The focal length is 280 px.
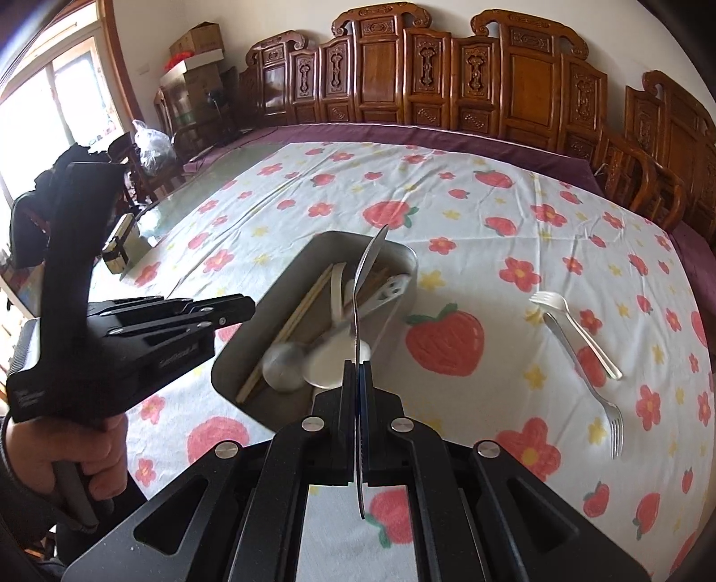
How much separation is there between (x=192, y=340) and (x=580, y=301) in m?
0.383

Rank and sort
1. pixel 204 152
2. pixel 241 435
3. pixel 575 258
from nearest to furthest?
pixel 241 435 → pixel 575 258 → pixel 204 152

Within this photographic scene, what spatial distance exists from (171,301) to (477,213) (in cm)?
40.9

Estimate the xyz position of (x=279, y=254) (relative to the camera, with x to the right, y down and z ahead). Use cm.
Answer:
(-10.9, -6.7, 37.8)

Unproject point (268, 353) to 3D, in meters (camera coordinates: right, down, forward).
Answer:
(-0.085, 0.050, 0.257)

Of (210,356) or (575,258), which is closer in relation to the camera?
(210,356)

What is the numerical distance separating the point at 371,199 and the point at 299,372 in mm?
315

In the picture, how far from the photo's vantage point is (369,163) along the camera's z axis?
54.0 centimetres

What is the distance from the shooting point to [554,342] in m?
0.234

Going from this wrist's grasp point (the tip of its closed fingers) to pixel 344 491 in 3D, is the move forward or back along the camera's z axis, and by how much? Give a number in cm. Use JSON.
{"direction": "forward", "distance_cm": 5.4}

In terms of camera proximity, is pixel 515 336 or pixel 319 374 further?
pixel 515 336

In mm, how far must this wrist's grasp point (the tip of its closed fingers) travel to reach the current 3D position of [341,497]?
131

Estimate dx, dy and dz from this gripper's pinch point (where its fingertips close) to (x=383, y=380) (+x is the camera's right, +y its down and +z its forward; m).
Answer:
(0.023, 0.035, 0.114)

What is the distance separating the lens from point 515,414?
0.656 feet

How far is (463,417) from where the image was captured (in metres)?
0.209

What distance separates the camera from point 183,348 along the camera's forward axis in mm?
111

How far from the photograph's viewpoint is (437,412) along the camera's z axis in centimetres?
21.6

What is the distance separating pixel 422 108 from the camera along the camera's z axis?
100.2cm

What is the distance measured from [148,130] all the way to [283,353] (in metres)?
1.924

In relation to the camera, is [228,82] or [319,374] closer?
[319,374]

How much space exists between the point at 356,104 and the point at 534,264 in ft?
4.202

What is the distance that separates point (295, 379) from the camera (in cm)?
24.2

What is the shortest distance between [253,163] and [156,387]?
750 mm

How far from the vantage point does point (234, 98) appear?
4.521 feet

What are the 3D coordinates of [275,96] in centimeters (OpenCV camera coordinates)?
(-50.2, -127.0, 130.8)

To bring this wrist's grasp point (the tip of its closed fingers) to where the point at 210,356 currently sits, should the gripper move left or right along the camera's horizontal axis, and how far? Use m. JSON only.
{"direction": "left", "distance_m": 0.078}

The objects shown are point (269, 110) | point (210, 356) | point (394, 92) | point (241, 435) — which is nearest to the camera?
point (210, 356)
